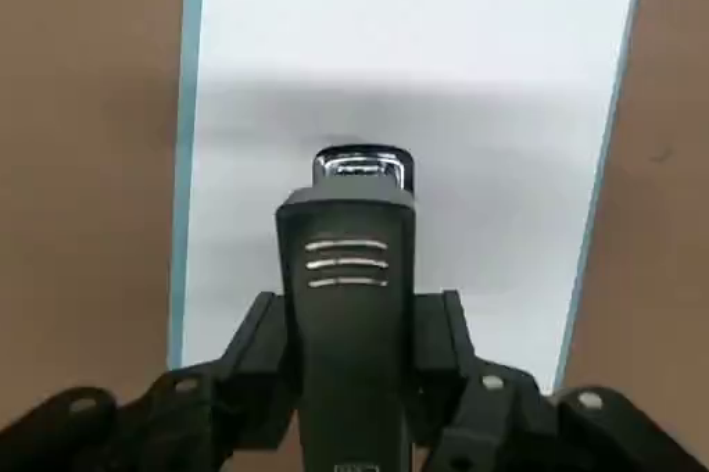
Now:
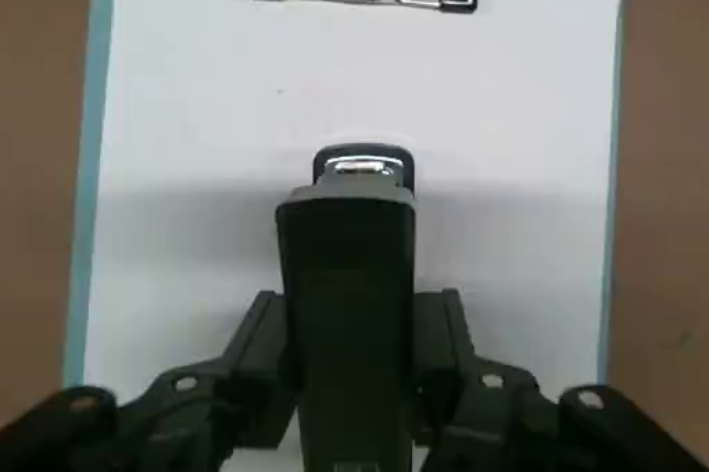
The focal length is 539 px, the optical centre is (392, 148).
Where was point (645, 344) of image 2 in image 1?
[637, 157]
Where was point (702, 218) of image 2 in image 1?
[698, 59]
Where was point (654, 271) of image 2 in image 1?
[652, 99]
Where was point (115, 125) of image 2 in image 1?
out of view
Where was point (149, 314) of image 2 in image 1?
[246, 107]
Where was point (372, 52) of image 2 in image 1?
out of view
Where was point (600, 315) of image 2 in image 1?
[604, 131]
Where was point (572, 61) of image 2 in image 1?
out of view
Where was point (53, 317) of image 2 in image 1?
[167, 105]
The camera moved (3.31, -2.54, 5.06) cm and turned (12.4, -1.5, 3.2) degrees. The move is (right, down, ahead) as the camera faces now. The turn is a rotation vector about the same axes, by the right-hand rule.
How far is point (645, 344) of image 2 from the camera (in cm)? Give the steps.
In image 1: (637, 157)
Lens distortion: small
Corrected for the turn = (637, 157) rotated by (-12.4, 1.5, -3.2) degrees = (664, 262)
Disparity in y = 262 - 344 = -82 px
Pixels from centre = 262 - 148 = 114 px
Depth = (focal length · move down - pixels from centre · move ahead) / disparity = (539 · (-2.54) - 114 · 5.06) / (-82) = (-1369.06 - 576.84) / (-82) = -1945.9 / (-82) = 23.7 cm
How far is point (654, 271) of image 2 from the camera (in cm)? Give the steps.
In image 1: (652, 99)
Lens distortion: small
Corrected for the turn = (652, 99) rotated by (-12.4, 1.5, -3.2) degrees = (670, 201)
Disparity in y = 201 - 271 = -70 px
Pixels from centre = 201 - 148 = 53 px
Depth = (focal length · move down - pixels from centre · move ahead) / disparity = (539 · (-2.54) - 53 · 5.06) / (-70) = (-1369.06 - 268.18) / (-70) = -1637.24 / (-70) = 23.4 cm
